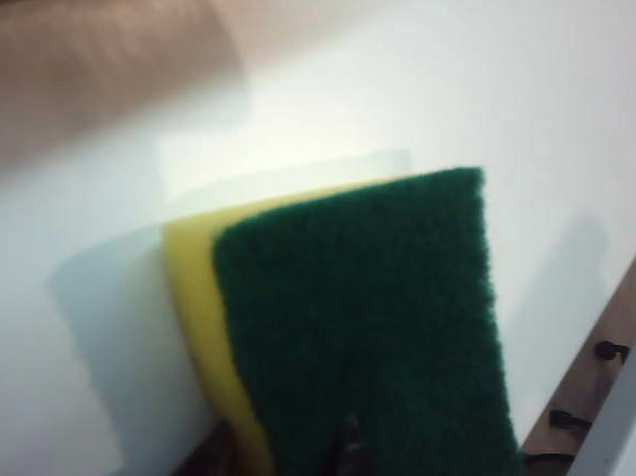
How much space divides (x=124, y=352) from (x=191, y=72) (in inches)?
2.27

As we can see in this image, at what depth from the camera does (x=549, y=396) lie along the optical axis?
0.610 feet

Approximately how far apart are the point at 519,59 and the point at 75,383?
0.564ft

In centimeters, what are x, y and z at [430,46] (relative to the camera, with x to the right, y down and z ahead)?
(3.4, -5.8, 14.8)

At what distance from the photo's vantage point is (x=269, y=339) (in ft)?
0.342

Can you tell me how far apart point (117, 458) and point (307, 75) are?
0.303 feet

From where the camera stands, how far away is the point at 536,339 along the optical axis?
18.1cm

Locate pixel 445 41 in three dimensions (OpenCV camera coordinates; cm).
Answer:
(4.0, -6.1, 15.3)

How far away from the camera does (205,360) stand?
3.97 inches

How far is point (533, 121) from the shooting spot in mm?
183

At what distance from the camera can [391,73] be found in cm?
13.8

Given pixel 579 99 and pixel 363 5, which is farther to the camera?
pixel 579 99

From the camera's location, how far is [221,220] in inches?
4.16

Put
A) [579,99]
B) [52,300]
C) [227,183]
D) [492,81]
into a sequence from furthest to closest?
[579,99], [492,81], [227,183], [52,300]

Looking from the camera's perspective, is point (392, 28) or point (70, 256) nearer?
point (70, 256)

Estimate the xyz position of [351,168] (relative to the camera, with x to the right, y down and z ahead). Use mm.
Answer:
(9, -18, 129)

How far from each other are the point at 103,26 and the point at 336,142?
0.057 metres

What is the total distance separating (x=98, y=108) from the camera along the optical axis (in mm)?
93

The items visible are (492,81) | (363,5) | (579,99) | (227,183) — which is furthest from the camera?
(579,99)

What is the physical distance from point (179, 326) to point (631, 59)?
0.251m

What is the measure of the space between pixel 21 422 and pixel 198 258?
1.56 inches

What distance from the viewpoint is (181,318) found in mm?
101
